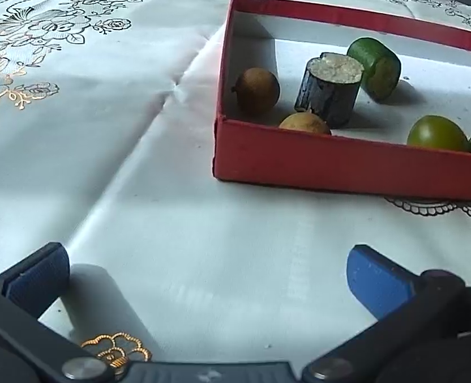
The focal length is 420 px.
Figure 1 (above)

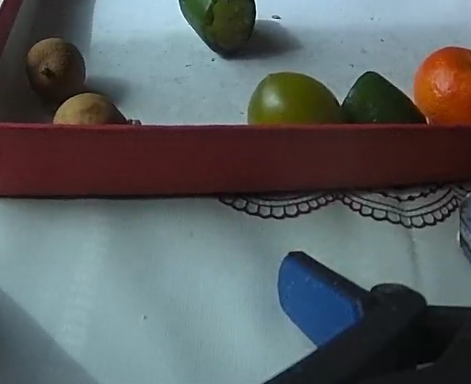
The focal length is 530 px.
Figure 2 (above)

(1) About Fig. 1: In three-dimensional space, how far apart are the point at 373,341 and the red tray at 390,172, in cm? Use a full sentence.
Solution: The direct distance between the point at 373,341 and the red tray at 390,172 works out to 13.1 centimetres.
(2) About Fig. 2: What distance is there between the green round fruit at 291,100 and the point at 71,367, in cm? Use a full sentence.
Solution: The distance from the green round fruit at 291,100 to the point at 71,367 is 11.1 centimetres.
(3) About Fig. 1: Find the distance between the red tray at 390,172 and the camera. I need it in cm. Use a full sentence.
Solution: Looking through the camera, the red tray at 390,172 is about 18.9 centimetres away.
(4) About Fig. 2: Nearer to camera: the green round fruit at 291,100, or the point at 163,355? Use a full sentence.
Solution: When the green round fruit at 291,100 and the point at 163,355 are compared by distance to the camera, the closer is the point at 163,355.
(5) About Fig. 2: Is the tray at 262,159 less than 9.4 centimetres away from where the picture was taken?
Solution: No.
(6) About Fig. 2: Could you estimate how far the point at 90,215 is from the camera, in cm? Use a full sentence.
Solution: The point at 90,215 lies at roughly 17.4 centimetres from the camera.
